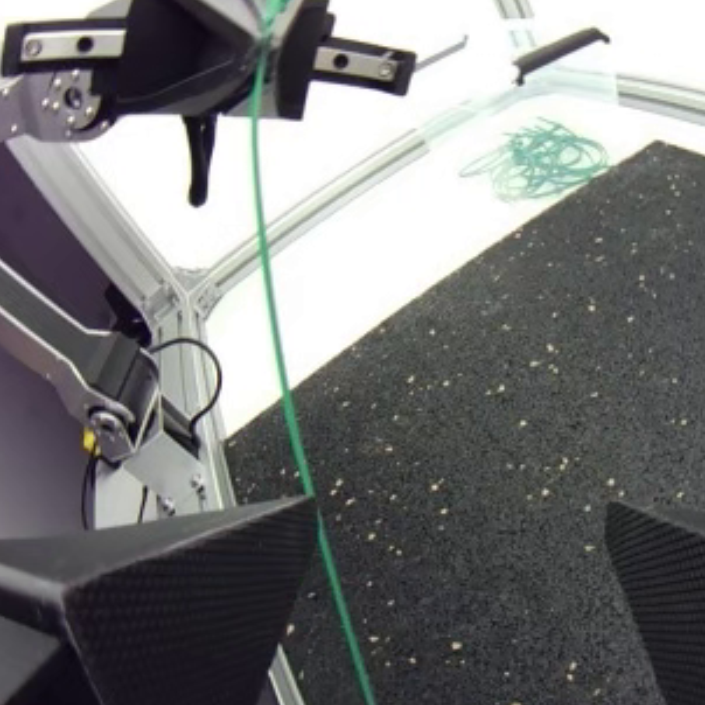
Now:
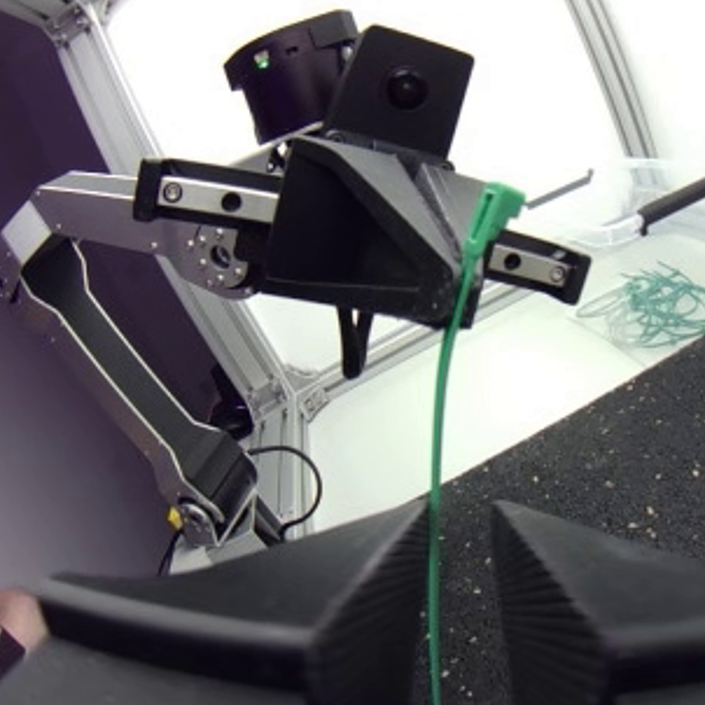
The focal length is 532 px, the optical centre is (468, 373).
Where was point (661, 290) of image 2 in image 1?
[544, 144]
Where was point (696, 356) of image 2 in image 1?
[583, 201]
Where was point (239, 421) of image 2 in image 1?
[137, 334]
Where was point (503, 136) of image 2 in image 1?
[374, 11]
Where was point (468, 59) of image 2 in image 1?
out of view
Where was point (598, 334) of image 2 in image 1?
[483, 191]
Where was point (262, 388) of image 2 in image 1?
[155, 295]
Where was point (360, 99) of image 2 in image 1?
out of view
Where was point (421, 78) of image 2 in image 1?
out of view
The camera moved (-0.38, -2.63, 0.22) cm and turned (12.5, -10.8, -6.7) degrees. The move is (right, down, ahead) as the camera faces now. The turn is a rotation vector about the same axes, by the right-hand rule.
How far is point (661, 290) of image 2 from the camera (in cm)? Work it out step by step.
Same point in image 1: (544, 144)
Lens distortion: too large to triangulate
Estimated depth ≈ 56.3 cm
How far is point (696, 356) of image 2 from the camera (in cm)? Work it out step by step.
Same point in image 1: (583, 201)
Lens distortion: too large to triangulate
Estimated depth ≈ 51.9 cm
